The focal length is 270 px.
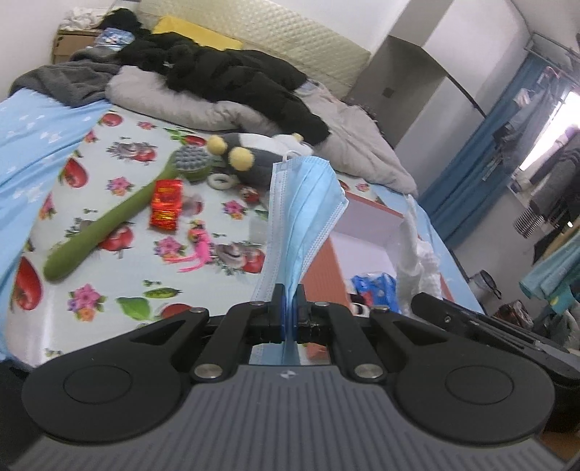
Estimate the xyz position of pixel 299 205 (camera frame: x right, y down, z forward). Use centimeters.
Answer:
(0.5, -1.2, 14.6)

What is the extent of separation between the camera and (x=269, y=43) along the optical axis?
166.3 cm

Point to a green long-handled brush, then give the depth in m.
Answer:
[109, 224], 0.371 m

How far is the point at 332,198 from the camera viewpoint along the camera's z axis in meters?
0.15

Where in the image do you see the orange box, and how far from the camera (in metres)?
[323,264], 0.436 metres

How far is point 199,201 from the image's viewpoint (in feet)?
1.70

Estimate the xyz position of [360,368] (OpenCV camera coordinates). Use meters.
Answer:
(0.018, 0.035, 0.060)

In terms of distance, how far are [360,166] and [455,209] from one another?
5.898 feet

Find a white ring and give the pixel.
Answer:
[221, 179]

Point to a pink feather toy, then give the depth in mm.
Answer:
(198, 250), 451 mm

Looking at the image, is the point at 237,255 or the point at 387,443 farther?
the point at 237,255

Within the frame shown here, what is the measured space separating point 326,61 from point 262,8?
26.10 inches

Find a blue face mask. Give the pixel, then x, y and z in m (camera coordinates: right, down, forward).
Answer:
[302,214], at (0.007, -0.007, 0.145)

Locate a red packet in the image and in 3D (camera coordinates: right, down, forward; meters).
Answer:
(167, 204), at (-0.225, -0.043, 0.467)

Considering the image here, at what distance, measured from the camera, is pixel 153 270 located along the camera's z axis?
38.3cm

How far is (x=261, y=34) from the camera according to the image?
160.5cm

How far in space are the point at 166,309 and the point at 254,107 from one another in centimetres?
64.7

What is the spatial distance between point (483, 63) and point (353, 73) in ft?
3.84

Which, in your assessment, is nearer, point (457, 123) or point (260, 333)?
point (260, 333)

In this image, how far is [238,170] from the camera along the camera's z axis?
604 mm

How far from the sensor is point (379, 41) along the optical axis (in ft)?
5.93

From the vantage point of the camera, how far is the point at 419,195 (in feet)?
8.57

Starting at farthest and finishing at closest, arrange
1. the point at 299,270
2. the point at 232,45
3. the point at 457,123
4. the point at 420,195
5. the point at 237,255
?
the point at 420,195, the point at 457,123, the point at 232,45, the point at 237,255, the point at 299,270
